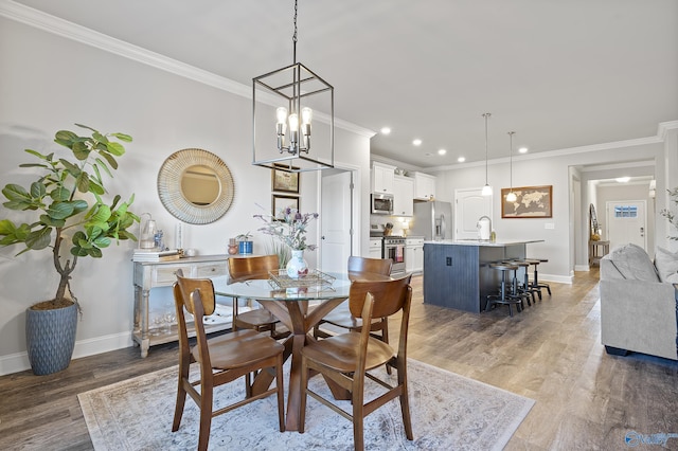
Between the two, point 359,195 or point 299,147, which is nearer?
point 299,147

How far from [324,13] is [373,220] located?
4.94 metres

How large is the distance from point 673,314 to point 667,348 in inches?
10.9

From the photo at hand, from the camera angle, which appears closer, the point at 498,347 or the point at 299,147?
the point at 299,147

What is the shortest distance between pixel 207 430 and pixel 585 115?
5684 mm

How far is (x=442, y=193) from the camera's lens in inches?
330

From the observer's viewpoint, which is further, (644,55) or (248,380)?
(644,55)

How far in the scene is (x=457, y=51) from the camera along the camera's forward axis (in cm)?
294

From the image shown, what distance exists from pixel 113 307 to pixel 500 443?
312 centimetres

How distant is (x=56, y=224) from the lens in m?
2.29

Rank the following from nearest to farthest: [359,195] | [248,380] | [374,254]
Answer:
[248,380] < [359,195] < [374,254]

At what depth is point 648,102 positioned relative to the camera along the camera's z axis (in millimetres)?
4059

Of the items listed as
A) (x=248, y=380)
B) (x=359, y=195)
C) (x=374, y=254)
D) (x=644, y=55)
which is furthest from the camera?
(x=374, y=254)

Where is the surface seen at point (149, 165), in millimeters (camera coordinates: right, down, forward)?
(-1807, -572, 3094)

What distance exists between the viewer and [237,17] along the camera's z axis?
8.23 ft

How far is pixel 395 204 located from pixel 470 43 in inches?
174

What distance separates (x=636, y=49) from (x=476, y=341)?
3.01 m

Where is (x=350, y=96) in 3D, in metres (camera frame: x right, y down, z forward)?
(0.14, -1.59, 3.99)

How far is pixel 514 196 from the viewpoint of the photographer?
21.1 ft

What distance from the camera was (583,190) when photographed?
8.25 metres

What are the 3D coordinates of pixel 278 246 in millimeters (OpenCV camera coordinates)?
(-746, 253, 3967)

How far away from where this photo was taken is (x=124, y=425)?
1.79 m

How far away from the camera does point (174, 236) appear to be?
127 inches
